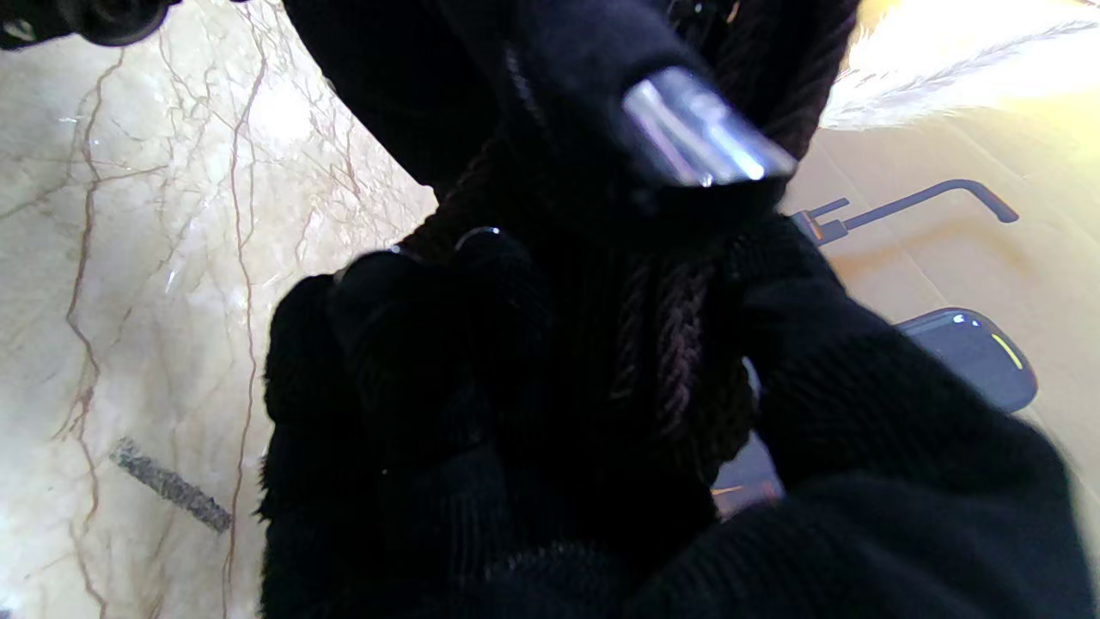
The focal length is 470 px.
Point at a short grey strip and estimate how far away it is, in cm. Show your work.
Location: (168, 486)
Edges: (117, 446), (230, 528)
Size in the image = sqrt((230 - 117)^2 + (528 - 446)^2) = 140 px
Physical size: about 5.1 cm
Distance = focal length * physical size / size in the image = 470 * 5.1 / 140 = 17.1 cm
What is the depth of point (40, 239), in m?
0.16
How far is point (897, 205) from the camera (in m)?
0.42
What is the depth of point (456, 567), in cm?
6.7
